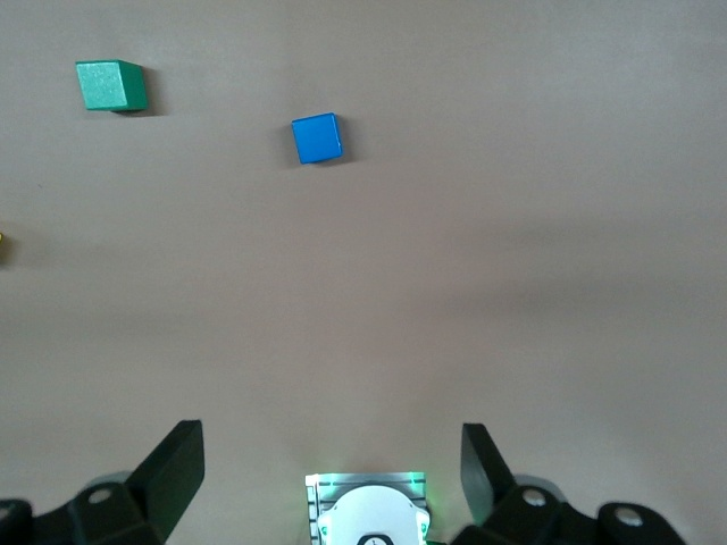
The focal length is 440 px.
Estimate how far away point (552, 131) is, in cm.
55.0
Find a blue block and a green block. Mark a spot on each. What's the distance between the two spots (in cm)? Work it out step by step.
Blue block: at (316, 135), depth ≈ 50.5 cm
Green block: at (111, 84), depth ≈ 47.8 cm
Offset in the image plane ≈ 22.8 cm
Depth offset = 50.5 − 47.8 = 2.7 cm
Straight-line distance = √(offset in the image plane² + depth offset²) = √(22.8² + 2.7²) = 23.0 cm
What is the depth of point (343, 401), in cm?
67.1
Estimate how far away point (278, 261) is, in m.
0.599
